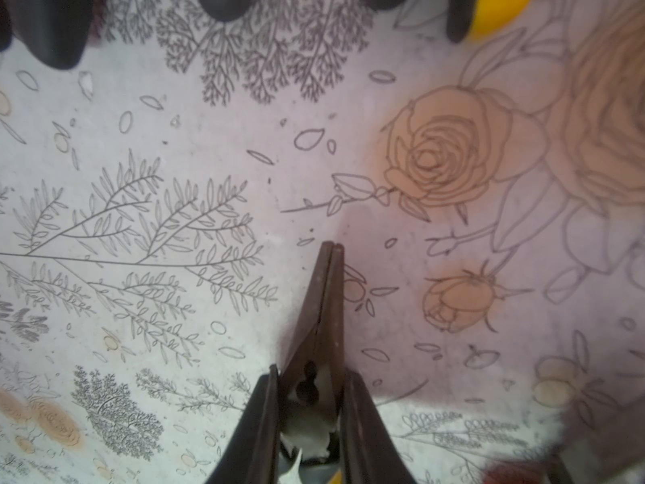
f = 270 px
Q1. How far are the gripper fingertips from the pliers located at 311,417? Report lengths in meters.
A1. 0.009 meters.

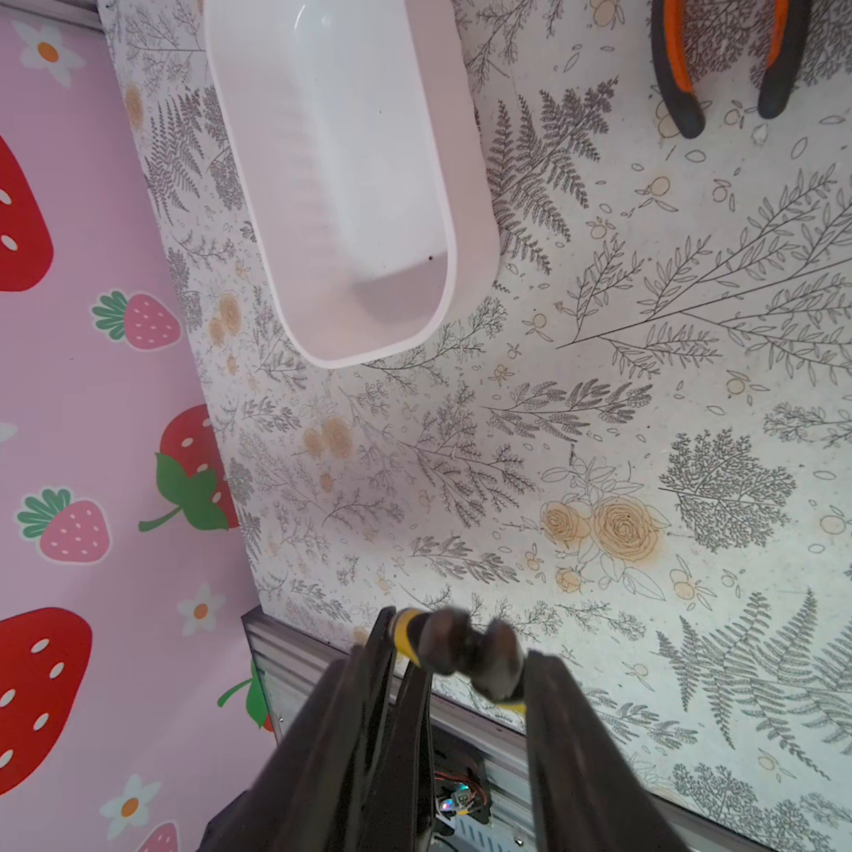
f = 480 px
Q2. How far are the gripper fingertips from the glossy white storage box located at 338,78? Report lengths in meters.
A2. 0.372 meters.

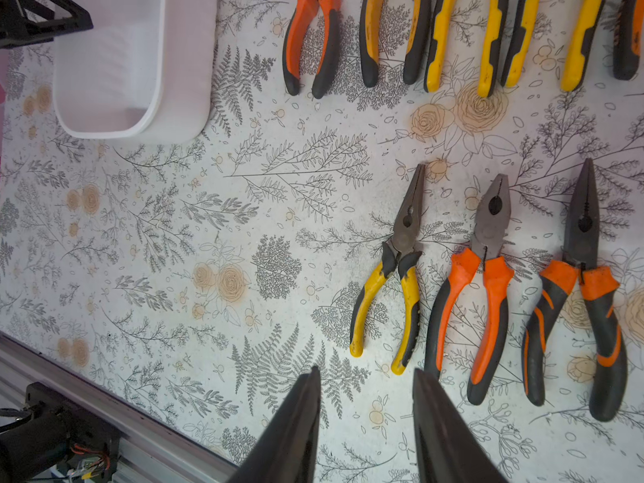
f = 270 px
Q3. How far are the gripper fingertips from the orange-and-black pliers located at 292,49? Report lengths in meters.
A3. 0.277 meters.

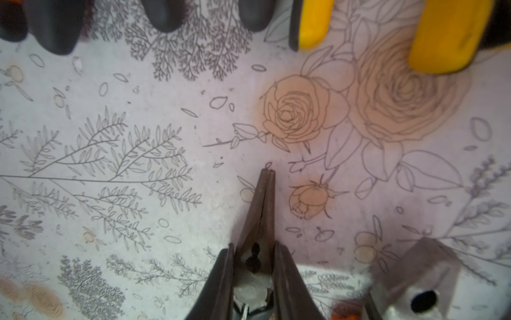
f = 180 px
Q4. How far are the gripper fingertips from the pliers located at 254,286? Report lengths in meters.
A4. 0.011 meters.

